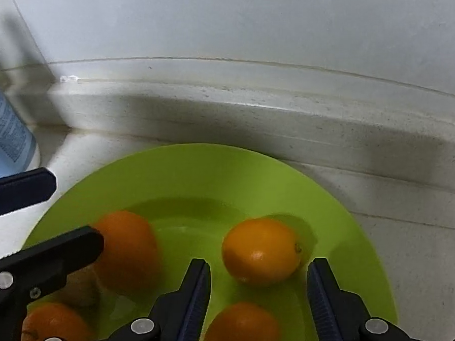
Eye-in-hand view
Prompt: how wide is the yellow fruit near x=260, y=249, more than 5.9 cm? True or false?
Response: false

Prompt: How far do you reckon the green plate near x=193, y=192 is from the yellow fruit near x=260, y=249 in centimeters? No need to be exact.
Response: approximately 6 cm

